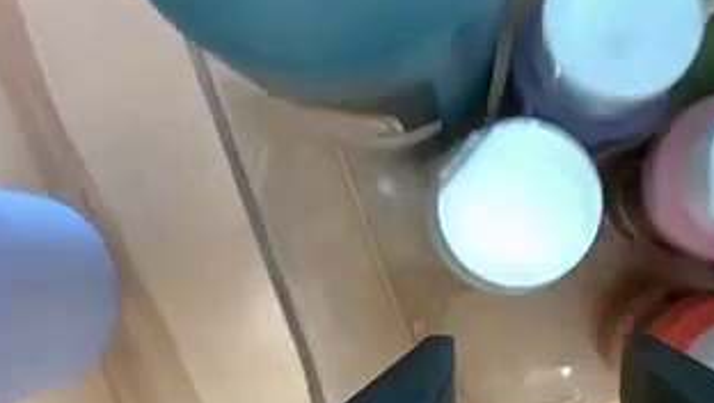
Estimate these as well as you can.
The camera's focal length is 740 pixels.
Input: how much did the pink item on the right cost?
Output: i can't tell its price from the photo.
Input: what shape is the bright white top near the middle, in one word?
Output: round
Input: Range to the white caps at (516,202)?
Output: around 11.9 cm
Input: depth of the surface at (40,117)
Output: around 24.4 cm
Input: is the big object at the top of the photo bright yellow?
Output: no, it's a teal blue color.
